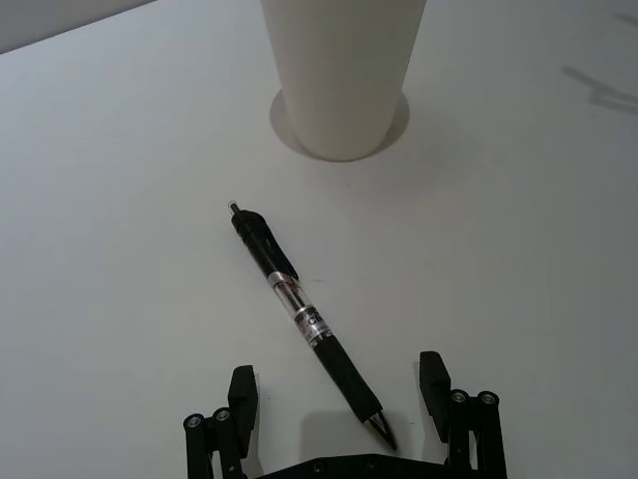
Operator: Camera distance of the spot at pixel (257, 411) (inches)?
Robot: 7.0 inches
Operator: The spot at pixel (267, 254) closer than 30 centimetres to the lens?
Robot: Yep
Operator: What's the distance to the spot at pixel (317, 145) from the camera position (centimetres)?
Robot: 23.6 centimetres
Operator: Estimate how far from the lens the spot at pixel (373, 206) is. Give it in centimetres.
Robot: 22.8 centimetres
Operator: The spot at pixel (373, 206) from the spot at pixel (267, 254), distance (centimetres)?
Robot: 6.6 centimetres
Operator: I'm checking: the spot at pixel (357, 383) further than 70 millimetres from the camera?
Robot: Yep
